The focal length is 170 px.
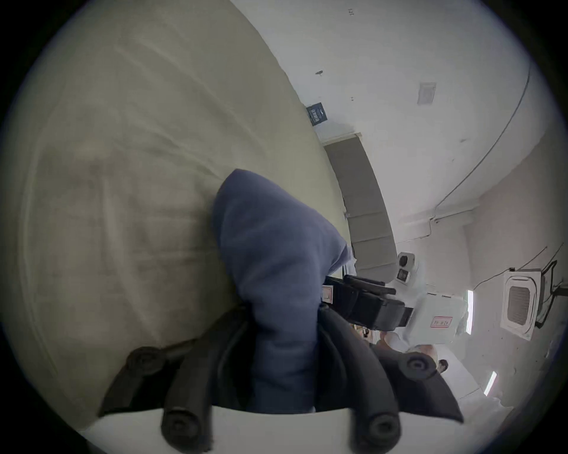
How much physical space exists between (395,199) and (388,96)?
2.226 m

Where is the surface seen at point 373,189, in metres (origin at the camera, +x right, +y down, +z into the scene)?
(0.578, -0.250, 0.976)

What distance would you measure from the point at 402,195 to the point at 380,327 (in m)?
3.122

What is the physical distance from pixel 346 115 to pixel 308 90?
36.5cm

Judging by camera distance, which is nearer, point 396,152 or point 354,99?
point 354,99

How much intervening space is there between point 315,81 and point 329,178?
62.4 cm

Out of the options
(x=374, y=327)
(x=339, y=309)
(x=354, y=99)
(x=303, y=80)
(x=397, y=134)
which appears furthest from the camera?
(x=397, y=134)

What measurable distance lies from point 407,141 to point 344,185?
1000mm

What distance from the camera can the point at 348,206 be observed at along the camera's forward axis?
100.5 cm

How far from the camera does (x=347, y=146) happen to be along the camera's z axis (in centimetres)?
111.4

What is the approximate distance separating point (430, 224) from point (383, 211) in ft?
17.673

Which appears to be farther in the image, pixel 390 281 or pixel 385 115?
pixel 385 115

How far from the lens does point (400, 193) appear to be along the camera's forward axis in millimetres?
2349

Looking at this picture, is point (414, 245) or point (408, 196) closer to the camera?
point (408, 196)

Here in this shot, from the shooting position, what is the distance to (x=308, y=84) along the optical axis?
745 mm

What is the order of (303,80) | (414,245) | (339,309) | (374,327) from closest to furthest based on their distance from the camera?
(374,327), (339,309), (303,80), (414,245)

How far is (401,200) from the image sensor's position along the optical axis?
8.725 ft

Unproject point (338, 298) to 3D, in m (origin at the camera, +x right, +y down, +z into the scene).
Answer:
(0.061, 0.081, 0.173)

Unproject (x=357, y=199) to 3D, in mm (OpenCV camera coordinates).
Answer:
(467, -179, 996)

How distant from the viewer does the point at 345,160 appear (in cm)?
109.1

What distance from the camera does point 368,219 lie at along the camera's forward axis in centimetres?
94.6

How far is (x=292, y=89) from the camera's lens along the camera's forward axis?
636 mm

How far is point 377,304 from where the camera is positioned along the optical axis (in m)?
0.141
